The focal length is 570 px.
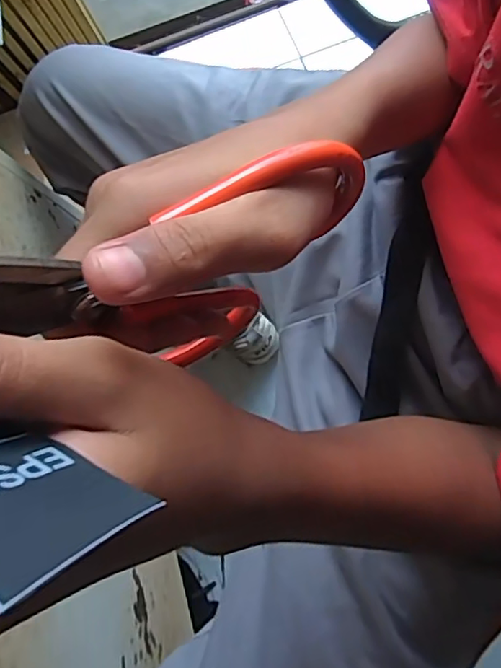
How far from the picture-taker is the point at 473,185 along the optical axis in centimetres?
31.6

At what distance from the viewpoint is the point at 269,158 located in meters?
0.181

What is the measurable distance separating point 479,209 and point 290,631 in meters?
0.299

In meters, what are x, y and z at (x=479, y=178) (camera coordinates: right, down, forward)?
(0.133, -0.091, 0.310)

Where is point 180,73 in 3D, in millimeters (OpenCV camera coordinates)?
(-67, -247, 498)

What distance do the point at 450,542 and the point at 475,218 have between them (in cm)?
17.4

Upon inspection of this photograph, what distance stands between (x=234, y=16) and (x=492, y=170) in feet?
3.074

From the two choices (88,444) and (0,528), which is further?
(88,444)

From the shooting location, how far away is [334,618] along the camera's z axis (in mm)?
428

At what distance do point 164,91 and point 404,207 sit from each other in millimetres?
257

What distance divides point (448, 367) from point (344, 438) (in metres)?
0.144

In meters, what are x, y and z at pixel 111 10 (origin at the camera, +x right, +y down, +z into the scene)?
(-0.290, -0.663, 1.057)

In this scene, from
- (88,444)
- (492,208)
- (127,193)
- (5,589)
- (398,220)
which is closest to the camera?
(5,589)

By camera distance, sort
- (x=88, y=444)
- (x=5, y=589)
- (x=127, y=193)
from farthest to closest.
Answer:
(x=127, y=193), (x=88, y=444), (x=5, y=589)

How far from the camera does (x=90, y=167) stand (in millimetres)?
574

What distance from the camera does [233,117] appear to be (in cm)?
46.7

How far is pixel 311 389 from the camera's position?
18.17 inches

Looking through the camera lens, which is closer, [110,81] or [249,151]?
[249,151]

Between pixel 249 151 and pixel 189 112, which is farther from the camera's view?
pixel 189 112

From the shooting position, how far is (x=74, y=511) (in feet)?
0.414

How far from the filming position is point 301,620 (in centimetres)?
43.2

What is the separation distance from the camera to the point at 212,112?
47.6 centimetres

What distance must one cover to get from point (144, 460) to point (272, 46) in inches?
41.27
